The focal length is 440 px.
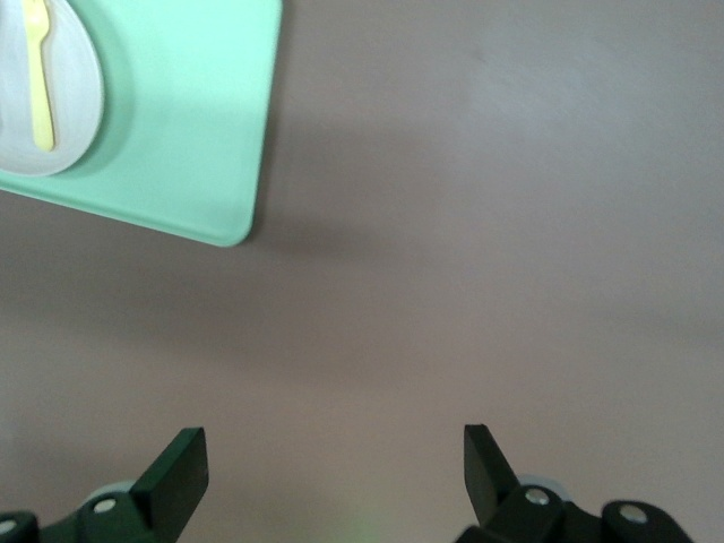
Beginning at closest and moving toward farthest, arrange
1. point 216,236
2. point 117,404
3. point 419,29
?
point 419,29 < point 216,236 < point 117,404

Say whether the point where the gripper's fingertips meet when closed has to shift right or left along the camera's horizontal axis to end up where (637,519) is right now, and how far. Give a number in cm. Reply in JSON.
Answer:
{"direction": "right", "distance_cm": 6.9}

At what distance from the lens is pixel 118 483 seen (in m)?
0.630

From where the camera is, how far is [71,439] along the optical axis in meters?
0.612

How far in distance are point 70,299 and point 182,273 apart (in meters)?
0.159

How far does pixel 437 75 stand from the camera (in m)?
0.389

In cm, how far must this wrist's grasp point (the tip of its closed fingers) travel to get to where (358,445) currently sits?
41.1

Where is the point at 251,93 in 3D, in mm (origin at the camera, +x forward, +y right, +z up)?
(415, -108, 171)

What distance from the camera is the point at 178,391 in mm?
555

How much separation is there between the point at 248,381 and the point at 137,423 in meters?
0.185

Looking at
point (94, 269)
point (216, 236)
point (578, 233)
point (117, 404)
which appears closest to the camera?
point (578, 233)

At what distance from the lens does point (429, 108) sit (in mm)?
399

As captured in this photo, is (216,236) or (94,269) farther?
(94,269)

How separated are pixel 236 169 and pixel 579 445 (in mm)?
487

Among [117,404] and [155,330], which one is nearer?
[155,330]

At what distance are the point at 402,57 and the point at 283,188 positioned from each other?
167 millimetres

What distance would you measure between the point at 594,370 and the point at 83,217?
0.588 meters

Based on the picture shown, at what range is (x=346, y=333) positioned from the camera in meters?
0.492

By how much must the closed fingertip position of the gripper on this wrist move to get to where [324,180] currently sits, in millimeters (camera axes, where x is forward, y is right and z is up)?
(272, -30, 152)

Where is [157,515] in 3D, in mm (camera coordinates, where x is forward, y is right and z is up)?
(114, -55, -64)

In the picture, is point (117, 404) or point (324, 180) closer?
point (324, 180)

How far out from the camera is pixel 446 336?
1.563ft

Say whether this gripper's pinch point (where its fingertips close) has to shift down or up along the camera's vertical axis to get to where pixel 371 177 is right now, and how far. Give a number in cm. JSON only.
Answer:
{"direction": "up", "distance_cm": 15.4}

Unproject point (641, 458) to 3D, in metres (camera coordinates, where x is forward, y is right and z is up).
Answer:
(0.494, 0.316, -0.212)

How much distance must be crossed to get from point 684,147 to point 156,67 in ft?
1.615

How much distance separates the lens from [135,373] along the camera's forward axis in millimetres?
556

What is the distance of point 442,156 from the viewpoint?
0.413 meters
